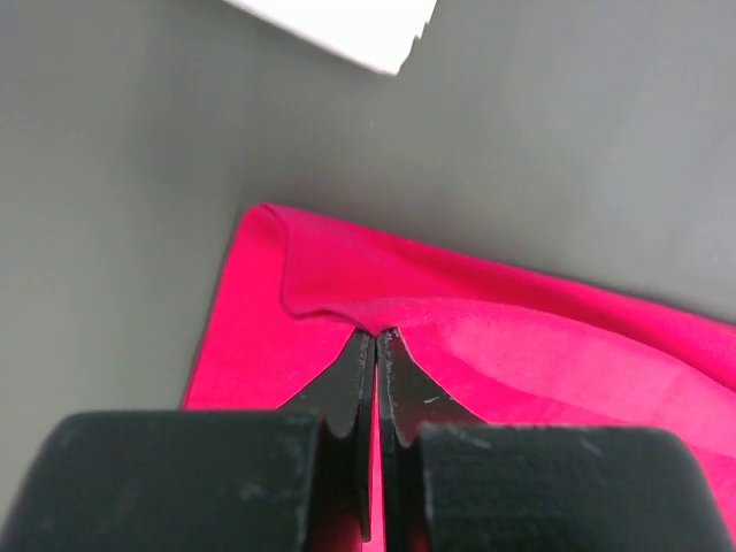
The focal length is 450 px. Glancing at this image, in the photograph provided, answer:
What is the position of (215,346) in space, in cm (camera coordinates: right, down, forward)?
(-7.7, 3.4, 21.9)

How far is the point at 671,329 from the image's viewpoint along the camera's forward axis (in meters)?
0.275

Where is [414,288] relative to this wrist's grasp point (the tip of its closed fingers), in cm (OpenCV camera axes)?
(1.9, -1.4, 7.6)

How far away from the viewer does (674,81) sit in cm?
25.2

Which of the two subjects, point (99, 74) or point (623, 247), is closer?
point (99, 74)

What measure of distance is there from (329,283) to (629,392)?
20.6 centimetres

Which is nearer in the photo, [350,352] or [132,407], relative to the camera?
[350,352]

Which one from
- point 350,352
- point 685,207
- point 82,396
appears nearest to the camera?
point 350,352

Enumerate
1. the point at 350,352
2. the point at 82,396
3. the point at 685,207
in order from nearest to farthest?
1. the point at 350,352
2. the point at 82,396
3. the point at 685,207

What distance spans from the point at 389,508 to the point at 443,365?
0.185m

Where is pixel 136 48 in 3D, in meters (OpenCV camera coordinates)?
(-0.095, -0.091, 0.177)

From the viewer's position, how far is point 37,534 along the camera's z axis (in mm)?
29

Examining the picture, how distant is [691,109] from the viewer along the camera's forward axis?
26.0cm

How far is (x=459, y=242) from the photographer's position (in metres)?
0.243

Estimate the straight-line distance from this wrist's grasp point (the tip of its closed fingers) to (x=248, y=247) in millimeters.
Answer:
91

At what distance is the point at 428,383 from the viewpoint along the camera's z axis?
0.309 ft

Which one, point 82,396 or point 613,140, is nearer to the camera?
point 82,396

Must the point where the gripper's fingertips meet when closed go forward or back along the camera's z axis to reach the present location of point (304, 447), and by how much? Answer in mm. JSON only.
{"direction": "back", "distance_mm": 115}

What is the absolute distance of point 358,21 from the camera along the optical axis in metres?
0.180

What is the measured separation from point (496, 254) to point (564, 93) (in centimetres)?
9.2

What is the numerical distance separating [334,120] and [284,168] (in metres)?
0.032

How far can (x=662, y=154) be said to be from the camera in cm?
26.4

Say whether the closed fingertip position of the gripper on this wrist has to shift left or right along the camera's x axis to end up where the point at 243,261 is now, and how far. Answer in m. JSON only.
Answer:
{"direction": "left", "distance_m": 0.062}

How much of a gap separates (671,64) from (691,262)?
0.127 meters

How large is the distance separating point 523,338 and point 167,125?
200 millimetres

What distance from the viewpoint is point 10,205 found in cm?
18.1

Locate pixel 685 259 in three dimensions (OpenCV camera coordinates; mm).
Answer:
(206, -12, 293)
